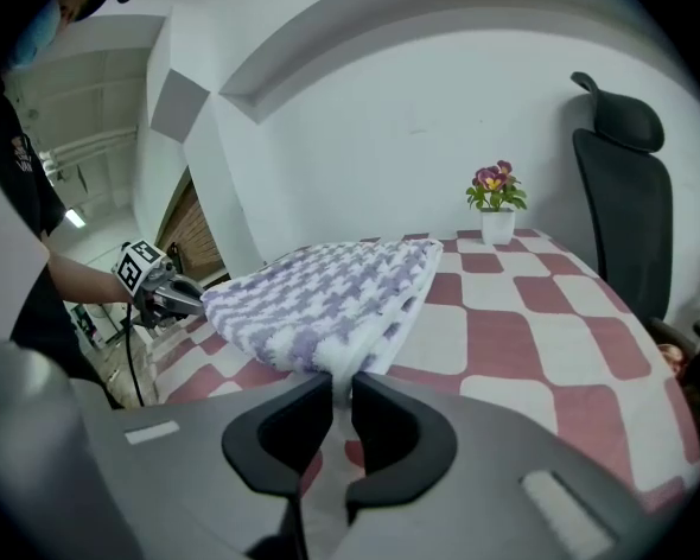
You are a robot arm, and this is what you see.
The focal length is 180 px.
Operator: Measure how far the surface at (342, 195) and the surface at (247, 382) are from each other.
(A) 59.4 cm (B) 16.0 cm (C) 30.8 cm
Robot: A
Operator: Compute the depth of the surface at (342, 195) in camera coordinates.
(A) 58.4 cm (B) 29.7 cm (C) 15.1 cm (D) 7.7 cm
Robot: A
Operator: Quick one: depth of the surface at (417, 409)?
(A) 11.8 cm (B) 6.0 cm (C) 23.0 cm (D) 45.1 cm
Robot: B
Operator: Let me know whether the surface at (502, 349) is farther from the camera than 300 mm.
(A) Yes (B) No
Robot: B
